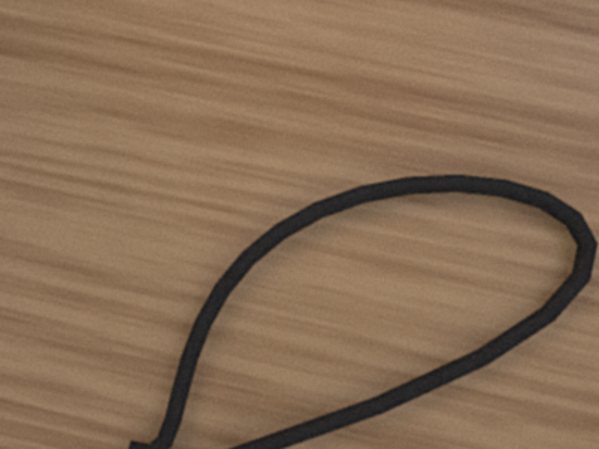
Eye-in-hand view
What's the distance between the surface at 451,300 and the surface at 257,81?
0.105 metres.
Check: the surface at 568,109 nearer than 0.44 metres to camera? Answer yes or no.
Yes.
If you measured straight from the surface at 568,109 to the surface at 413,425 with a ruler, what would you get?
0.124 metres.
